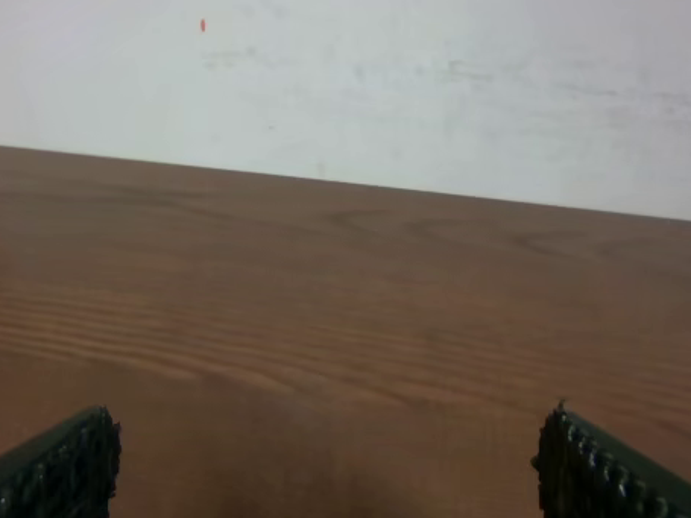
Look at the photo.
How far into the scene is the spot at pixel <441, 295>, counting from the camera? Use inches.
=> The camera is 16.8 inches from the spot at pixel <441, 295>.
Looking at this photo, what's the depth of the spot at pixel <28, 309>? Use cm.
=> About 36.1 centimeters.
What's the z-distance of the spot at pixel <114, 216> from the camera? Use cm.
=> Somewhere near 49.3 centimeters.
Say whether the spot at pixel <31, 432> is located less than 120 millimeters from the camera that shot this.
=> No.
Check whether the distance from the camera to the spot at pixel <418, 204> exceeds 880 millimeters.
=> No.
